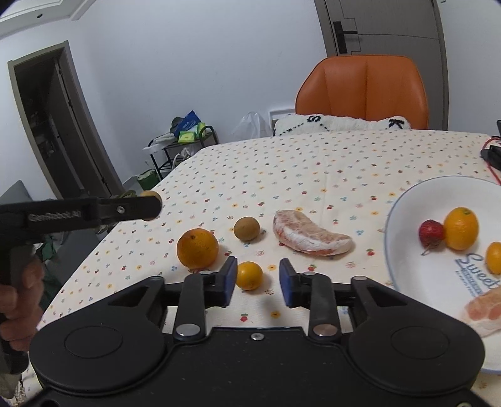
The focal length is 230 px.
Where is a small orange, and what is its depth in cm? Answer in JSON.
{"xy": [197, 249], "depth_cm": 21.6}
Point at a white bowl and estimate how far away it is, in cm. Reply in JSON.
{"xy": [432, 279], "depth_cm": 14.6}
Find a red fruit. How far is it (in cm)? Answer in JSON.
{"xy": [430, 232], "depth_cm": 15.9}
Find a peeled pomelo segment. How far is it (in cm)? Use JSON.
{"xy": [294, 229], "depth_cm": 21.5}
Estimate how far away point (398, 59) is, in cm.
53.0
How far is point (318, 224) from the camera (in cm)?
24.5
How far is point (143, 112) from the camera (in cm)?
200.1
